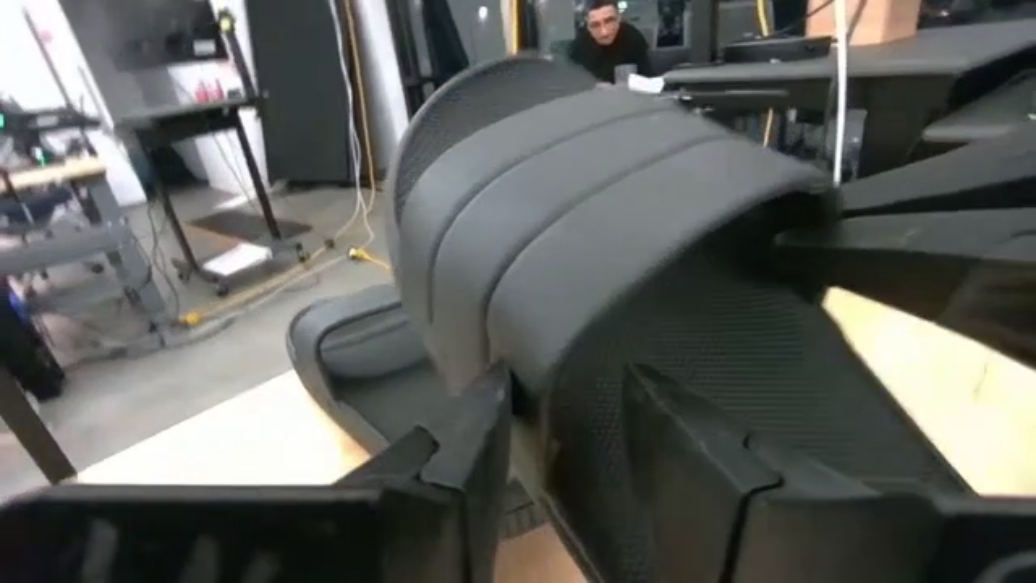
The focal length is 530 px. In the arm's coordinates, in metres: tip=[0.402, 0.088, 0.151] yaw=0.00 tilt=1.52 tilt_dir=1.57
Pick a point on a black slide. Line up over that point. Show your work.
Black slide: pixel (365, 371)
Going straight down, the gripper lands at: (571, 389)
Error right in the picture: about -0.103 m
Error up in the picture: about 0.156 m
Picture right, in the arm's axes = (cos(yaw), sin(yaw)) = (cos(0.00), sin(0.00)) = (1.000, 0.000)
Picture up, in the arm's axes = (-sin(yaw), cos(yaw)) = (0.000, 1.000)
Move = error right * picture right + error up * picture up = -0.103 * (1.000, 0.000) + 0.156 * (0.000, 1.000) = (-0.103, 0.156) m
New position = tip + move = (0.402, 0.088) + (-0.103, 0.156) = (0.299, 0.244) m
Distance to move = sqrt((-0.103)^2 + 0.156^2) = 0.187 m
Already lined up (within 0.02 m)? 0.187 >= 0.02, so no
